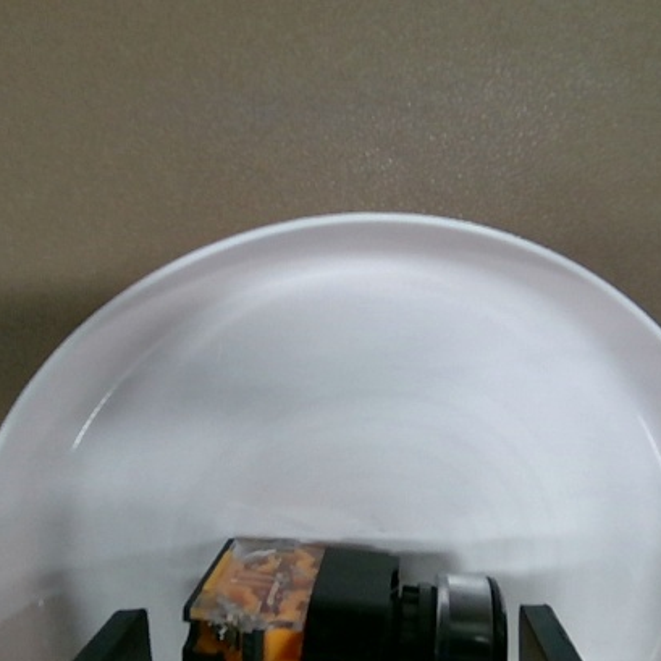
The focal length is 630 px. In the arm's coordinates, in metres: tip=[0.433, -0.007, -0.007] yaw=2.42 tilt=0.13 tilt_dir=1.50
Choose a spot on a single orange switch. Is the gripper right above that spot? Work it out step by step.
Single orange switch: at (338, 640)
Spot straight below the gripper: (333, 618)
Offset right in the image ≈ 0.001 m
Offset up in the image ≈ 0.017 m (as if seen from straight overhead; perspective puts the point's pixel below the landing spot)
Image right, in the arm's axes = (cos(yaw), sin(yaw)) = (cos(2.42), sin(2.42)) = (-0.751, 0.661)
Image up, in the arm's axes = (-sin(yaw), cos(yaw)) = (-0.661, -0.751)
Move = offset right × image right + offset up × image up = 0.001 × (-0.751, 0.661) + 0.017 × (-0.661, -0.751) = (-0.012, -0.012) m
Goal = tip + move = (0.433, -0.007) + (-0.012, -0.012) = (0.421, -0.019) m
Distance to move = √((-0.012)² + (-0.012)²) = 0.017 m
Lined up (within 0.02 m)? 0.017 < 0.02, so yes
